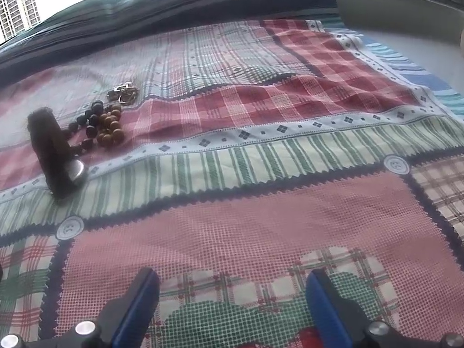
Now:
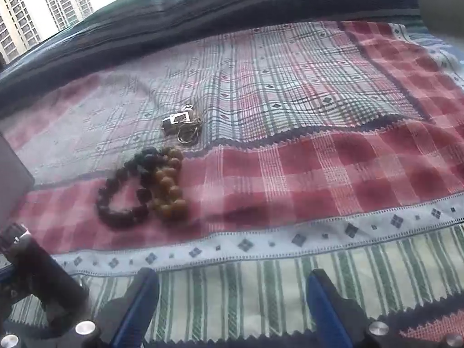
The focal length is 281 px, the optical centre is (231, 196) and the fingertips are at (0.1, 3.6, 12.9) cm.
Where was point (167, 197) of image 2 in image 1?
[109, 130]
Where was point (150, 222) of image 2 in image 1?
[95, 150]
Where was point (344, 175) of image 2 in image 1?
[243, 108]
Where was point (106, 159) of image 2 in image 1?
[61, 122]
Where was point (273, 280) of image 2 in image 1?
[183, 163]
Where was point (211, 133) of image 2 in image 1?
[144, 94]
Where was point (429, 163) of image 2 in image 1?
[314, 99]
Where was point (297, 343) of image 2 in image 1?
[200, 197]
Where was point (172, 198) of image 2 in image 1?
[112, 129]
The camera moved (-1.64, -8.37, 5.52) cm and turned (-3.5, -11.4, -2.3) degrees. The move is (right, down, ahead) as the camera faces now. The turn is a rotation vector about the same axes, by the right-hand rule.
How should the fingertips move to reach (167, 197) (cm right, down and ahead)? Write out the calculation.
Same point in image 1: (109, 130)
Lens distortion: too large to triangulate
Estimated depth ≈ 20.2 cm
Right of the camera = (x - centre x) · depth / focal length = (167 - 231) · 20.2 / 281 = -4.6 cm
Down from the camera = (y - centre y) · depth / focal length = (197 - 196) · 20.2 / 281 = 0.1 cm
Offset = (right, down, depth) - fingertips = (-4.6, 0.1, 20.2) - (0.1, 3.6, 12.9) = (-4.7, -3.5, 7.3) cm
Would closing now pinch that exact spot? no
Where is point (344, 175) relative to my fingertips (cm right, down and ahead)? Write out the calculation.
Same point in image 1: (243, 108)
Lens distortion: small
With the camera's turn undone = (243, 108) rotated by (3.5, 11.4, 2.3) degrees = (305, 87)
Parallax in y = 87 - 175 = -88 px
Pixels from centre = 87 - 196 = -109 px
Depth = (focal length · move down - pixels from centre · move ahead) / parallax = (281 · (-8.37) - (-109) · 5.52) / (-88) = (-2351.97 - (-601.68)) / (-88) = -1750.29 / (-88) = 19.9 cm
Right of the camera ≈ 8.6 cm
Down from the camera ≈ -1.6 cm
Offset = (right, down, depth) - fingertips = (8.6, -1.6, 19.9) - (0.1, 3.6, 12.9) = (8.5, -5.2, 7.0) cm
Would closing now pinch that exact spot? no
